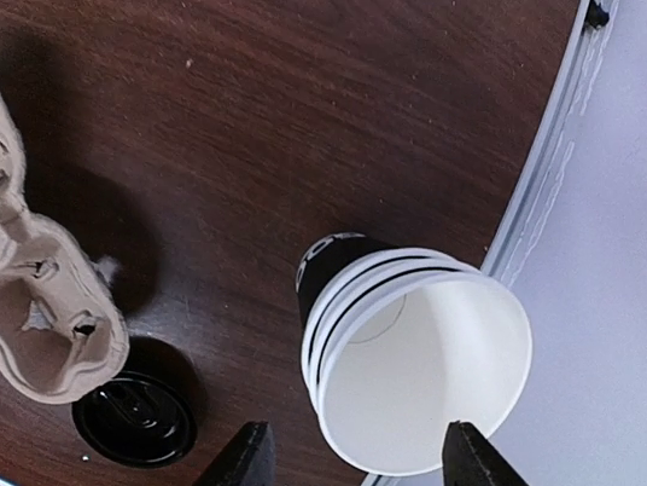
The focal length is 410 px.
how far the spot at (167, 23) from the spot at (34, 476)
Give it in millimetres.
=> around 377 mm
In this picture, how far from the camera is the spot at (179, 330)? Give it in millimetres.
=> around 261 mm
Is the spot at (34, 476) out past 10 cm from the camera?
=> yes
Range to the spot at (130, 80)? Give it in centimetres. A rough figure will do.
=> around 22 cm
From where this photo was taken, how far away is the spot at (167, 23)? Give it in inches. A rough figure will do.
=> around 9 in
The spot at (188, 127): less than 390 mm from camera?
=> yes
